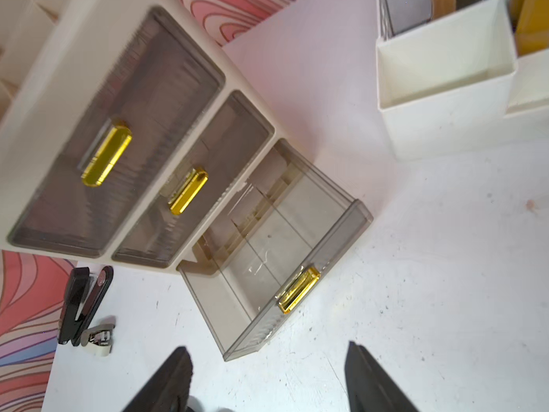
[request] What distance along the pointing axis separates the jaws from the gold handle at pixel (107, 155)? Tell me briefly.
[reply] Something like 12.7 cm.
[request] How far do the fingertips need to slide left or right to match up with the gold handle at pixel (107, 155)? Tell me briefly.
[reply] Around 12.2 cm to the left.
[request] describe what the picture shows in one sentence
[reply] A gripper hovers over a white table with a desktop drawer unit that has one clear drawer pulled out, a stapler at the left and a white organizer at the upper right.
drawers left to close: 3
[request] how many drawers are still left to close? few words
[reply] 3 drawers
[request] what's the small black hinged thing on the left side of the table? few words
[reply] a black stapler
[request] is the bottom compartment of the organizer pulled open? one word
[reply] Yes
